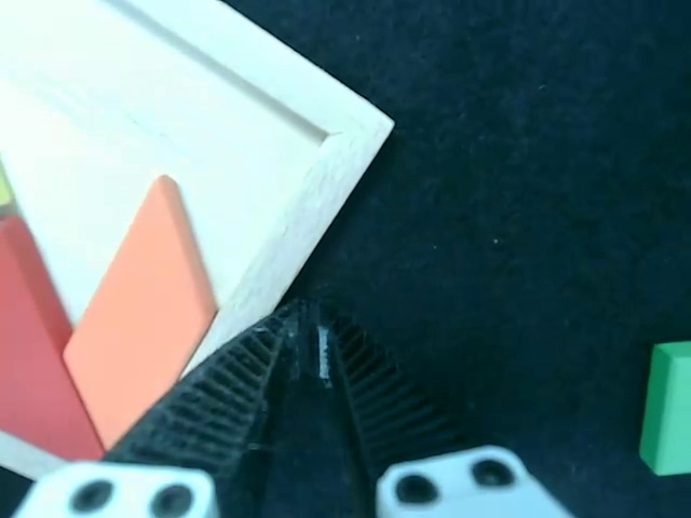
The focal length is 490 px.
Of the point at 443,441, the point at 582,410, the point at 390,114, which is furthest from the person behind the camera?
the point at 582,410

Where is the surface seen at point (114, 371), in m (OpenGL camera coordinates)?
(-0.055, -0.029, -0.120)

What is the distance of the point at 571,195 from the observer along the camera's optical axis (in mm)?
113

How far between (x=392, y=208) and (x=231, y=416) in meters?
0.056

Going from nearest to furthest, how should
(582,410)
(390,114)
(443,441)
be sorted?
(443,441)
(390,114)
(582,410)

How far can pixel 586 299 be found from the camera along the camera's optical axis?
121mm

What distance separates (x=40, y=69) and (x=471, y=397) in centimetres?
12.5

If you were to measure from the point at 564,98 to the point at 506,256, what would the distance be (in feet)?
0.121

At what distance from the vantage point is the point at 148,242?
11.0 centimetres

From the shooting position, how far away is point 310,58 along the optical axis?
0.340 ft

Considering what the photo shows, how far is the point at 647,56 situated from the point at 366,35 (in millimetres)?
61

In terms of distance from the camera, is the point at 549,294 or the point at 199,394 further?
the point at 549,294

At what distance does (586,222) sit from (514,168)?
0.022 metres

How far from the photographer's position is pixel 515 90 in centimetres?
10.6

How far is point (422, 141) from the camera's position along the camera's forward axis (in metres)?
0.109

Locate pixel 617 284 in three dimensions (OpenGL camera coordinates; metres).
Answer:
(0.067, -0.008, -0.120)

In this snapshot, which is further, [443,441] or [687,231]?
[687,231]

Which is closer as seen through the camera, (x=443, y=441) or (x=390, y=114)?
(x=443, y=441)

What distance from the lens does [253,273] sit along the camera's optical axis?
0.114m

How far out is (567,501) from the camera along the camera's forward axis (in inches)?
5.43

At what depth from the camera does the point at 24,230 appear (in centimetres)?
11.2

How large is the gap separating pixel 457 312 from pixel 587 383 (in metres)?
0.041

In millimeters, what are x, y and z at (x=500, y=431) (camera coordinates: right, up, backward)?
(43, -48, -131)
